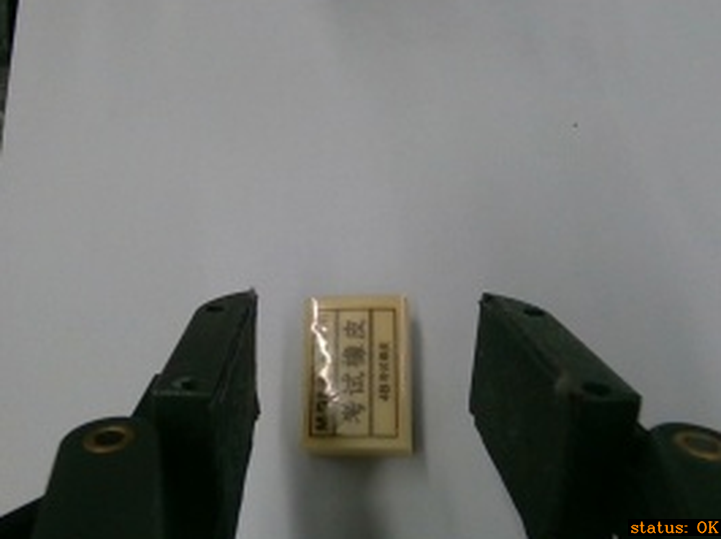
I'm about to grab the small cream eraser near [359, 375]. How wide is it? 0.9 inches
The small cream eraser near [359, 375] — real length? 1.3 inches
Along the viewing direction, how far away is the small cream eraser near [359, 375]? 4.8 inches
